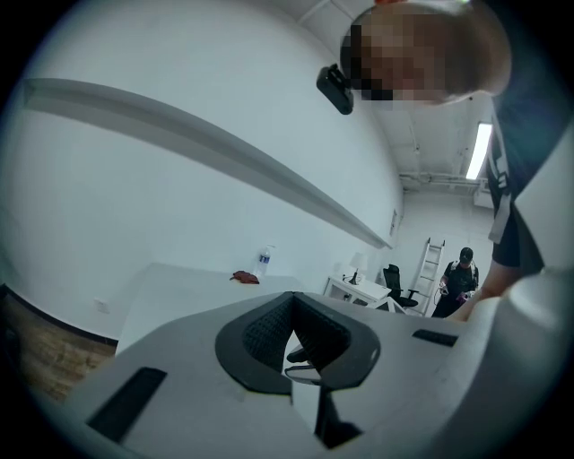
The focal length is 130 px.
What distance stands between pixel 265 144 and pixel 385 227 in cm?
222.7

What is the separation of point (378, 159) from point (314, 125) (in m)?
1.227

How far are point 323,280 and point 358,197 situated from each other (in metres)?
0.921

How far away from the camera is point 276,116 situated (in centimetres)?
60.1

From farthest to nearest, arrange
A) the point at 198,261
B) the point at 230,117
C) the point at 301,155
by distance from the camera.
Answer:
the point at 301,155 → the point at 198,261 → the point at 230,117

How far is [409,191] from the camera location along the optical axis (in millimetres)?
2651

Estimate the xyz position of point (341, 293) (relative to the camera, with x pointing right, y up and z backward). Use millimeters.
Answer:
(664, -828, -1536)

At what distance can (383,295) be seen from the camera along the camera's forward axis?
1151mm

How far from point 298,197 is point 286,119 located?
1.684 feet

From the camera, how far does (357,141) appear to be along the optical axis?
1103mm

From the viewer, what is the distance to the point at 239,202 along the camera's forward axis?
734 millimetres

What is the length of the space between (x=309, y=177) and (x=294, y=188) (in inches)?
6.12

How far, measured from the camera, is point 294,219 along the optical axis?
987 millimetres

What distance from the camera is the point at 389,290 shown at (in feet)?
4.412

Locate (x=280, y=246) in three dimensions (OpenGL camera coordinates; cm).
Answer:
(-5.7, -13.8, -96.0)

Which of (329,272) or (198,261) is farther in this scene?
(329,272)

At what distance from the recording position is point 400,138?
1503 millimetres

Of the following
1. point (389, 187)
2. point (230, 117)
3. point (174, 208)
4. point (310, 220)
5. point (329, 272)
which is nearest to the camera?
point (230, 117)

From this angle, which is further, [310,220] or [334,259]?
[334,259]

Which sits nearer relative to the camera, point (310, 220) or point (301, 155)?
point (301, 155)

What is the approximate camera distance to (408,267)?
2339 mm

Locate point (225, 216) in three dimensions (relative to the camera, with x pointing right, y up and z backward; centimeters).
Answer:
(-34.4, 6.2, -70.2)

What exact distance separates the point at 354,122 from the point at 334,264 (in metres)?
1.500
